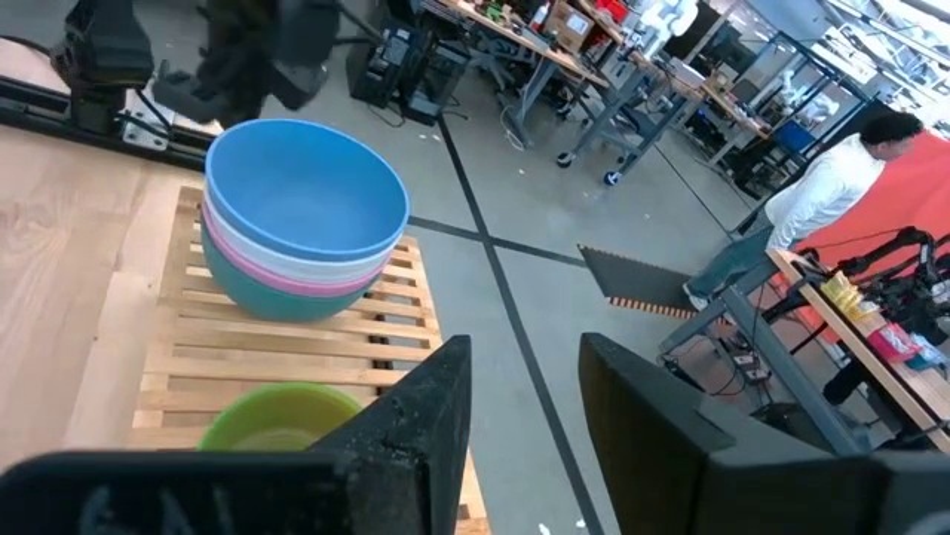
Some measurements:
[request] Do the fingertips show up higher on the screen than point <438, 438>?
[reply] yes
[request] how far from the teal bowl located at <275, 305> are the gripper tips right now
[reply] ~29.3cm
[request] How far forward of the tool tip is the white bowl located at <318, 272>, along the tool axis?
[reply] ~21.6cm
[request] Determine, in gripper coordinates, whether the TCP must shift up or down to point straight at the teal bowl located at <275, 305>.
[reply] down
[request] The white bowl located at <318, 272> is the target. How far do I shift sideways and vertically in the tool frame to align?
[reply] left 12.2cm and down 6.2cm
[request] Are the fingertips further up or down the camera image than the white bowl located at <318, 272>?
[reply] down
